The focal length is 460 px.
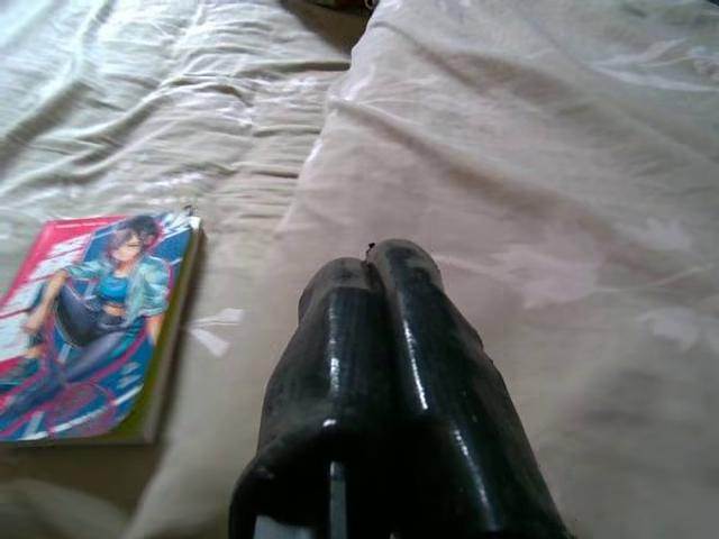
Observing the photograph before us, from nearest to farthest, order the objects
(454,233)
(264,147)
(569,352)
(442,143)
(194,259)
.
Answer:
(569,352) < (454,233) < (442,143) < (194,259) < (264,147)

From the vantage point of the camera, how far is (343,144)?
33.2cm

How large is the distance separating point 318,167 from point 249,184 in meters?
0.151

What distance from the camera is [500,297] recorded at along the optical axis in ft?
0.755

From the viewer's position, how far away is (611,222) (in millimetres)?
249

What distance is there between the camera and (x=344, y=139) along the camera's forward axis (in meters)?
0.336

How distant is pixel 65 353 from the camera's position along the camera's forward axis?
0.321 metres

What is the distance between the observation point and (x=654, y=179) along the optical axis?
26.9cm

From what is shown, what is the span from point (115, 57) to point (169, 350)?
47.4 cm

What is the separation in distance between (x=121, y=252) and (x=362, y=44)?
12.06 inches

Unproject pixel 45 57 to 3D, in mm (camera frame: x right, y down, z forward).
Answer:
(-417, -273, 596)

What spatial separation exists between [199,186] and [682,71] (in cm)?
43.2

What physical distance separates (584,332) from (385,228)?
119mm

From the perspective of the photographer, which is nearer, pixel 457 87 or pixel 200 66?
pixel 457 87

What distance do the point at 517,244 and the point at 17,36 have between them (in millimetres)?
738

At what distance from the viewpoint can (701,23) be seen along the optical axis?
382 mm

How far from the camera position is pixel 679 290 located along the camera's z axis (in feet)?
0.715

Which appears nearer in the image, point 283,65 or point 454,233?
point 454,233

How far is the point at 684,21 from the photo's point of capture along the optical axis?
38.6 cm

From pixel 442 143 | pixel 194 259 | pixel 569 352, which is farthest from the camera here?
pixel 194 259

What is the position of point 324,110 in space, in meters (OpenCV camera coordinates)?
(-0.041, -0.180, 0.529)

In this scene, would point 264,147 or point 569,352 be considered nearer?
point 569,352

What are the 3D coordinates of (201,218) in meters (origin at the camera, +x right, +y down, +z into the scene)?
(-0.150, -0.042, 0.426)
